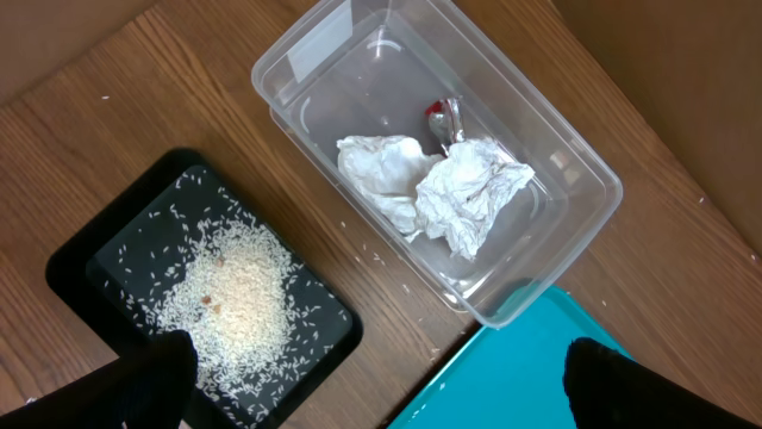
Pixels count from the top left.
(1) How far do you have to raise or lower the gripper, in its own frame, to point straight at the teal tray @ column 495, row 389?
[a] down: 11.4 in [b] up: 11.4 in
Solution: a
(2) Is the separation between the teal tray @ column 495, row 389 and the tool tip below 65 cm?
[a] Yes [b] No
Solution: a
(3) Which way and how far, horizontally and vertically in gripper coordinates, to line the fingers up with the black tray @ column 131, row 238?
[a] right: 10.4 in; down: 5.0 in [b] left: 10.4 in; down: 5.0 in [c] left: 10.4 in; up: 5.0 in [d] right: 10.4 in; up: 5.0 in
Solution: b
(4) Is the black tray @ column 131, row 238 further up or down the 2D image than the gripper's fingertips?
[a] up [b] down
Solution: a
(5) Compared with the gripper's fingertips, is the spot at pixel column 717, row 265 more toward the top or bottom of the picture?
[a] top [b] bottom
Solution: a
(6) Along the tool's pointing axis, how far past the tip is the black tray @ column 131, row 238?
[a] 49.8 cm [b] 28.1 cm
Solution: b
